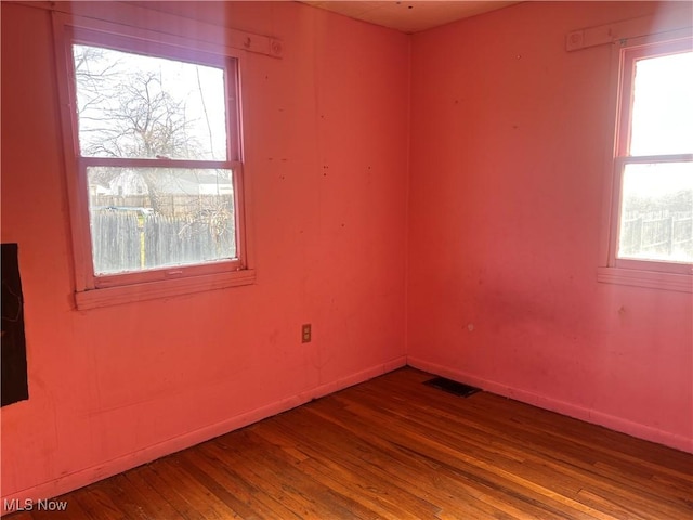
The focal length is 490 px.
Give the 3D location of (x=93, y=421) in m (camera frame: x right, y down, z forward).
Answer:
(-1.22, 0.78, 2.36)

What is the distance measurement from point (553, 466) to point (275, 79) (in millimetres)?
2592

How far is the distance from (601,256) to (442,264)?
110cm

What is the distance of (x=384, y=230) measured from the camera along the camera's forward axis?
144 inches

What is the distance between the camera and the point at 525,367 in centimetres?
323

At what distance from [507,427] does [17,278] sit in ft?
8.70

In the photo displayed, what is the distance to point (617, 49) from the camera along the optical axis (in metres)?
2.63

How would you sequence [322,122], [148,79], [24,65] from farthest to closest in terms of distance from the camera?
1. [322,122]
2. [148,79]
3. [24,65]

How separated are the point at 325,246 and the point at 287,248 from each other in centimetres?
32

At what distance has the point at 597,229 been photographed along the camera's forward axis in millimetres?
2816

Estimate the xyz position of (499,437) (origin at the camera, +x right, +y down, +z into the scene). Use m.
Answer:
(0.87, 1.01, 2.79)

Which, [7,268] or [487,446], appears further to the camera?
[487,446]

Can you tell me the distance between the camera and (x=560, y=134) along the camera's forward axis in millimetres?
2924

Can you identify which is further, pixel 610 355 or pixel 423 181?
pixel 423 181

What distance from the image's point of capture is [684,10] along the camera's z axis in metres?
2.43

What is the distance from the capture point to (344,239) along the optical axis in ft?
11.1

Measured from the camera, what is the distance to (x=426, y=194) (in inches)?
143

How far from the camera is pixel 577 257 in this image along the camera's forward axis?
292cm

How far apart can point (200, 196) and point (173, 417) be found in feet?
3.94

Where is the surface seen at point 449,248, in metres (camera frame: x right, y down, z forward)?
(0.75, -0.08, 3.54)

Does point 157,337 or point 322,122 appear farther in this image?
point 322,122

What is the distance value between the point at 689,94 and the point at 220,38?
95.6 inches

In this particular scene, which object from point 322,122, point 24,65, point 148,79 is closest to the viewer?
point 24,65
